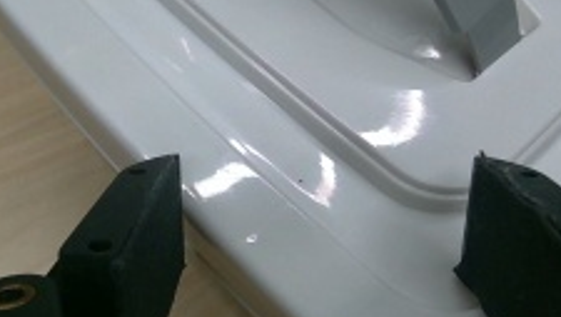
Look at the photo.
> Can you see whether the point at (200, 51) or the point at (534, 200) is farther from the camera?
The farther one is the point at (200, 51).
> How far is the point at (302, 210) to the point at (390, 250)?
About 2.1 centimeters, straight-line.
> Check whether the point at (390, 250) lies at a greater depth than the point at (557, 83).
no
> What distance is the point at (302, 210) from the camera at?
Depth: 11.2 centimeters.
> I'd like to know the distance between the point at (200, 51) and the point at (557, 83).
11.0 centimeters or so.
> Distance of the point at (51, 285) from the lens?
Somewhere near 6.7 centimeters.
